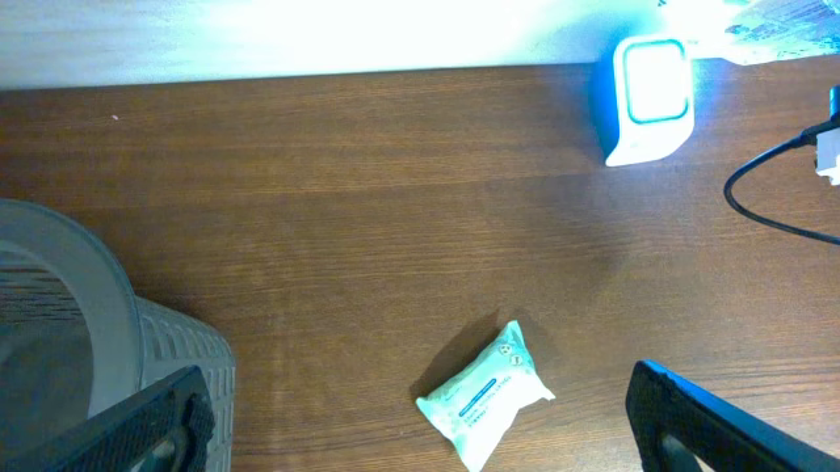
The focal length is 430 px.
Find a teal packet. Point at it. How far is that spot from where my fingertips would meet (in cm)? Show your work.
Where the fingertips would meet: at (418, 388), depth: about 9.5 cm
Teal packet: at (470, 408), depth: about 41.6 cm
Ahead = object depth - fingertip depth = 41.6 - 9.5 = 32.1 cm
Right of the fingertips: about 4.8 cm
Down from the fingertips: about 13.4 cm
Distance = sqrt(ahead^2 + right^2 + down^2) = sqrt(32.1^2 + 4.8^2 + 13.4^2) = 35.1 cm
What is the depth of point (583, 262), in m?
0.485
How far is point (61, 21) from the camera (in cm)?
40.3
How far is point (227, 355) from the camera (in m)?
0.416
